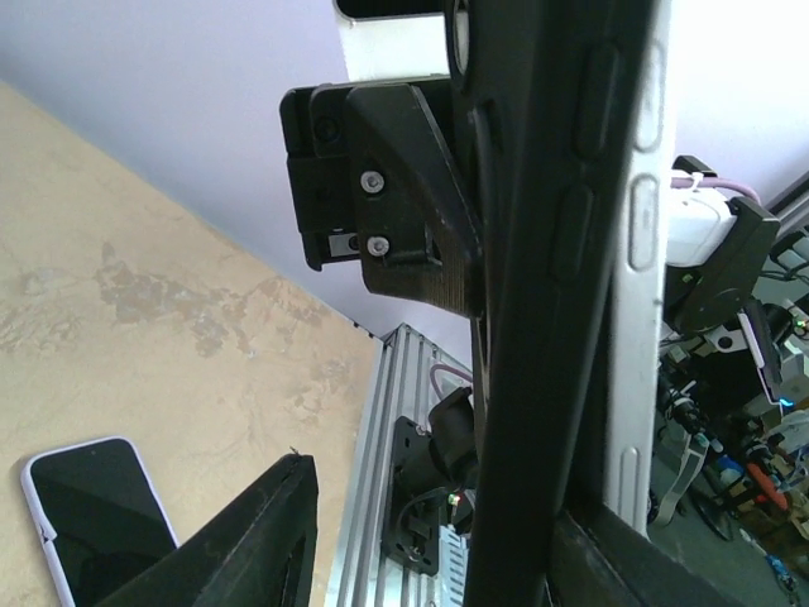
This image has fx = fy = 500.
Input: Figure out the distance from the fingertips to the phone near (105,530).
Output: About 34.7 centimetres.
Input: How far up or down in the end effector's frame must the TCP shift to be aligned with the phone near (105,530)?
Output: Down: 21.7 centimetres.
